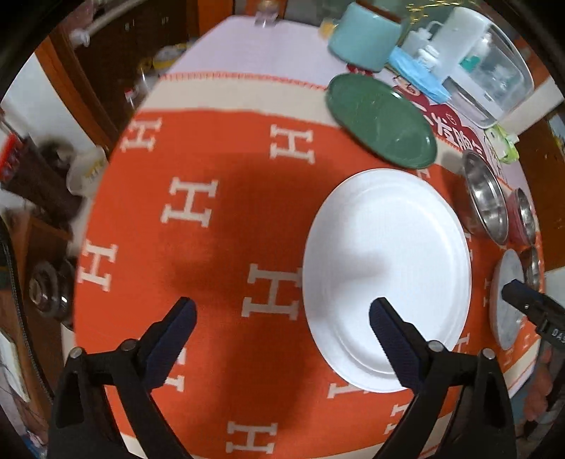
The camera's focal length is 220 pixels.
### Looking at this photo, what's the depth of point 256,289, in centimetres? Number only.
18

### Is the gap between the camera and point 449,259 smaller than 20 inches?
Yes

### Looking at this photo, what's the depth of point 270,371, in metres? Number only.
0.16

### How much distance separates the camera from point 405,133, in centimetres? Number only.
25

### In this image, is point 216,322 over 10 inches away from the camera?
No

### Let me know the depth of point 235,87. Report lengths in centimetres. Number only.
23

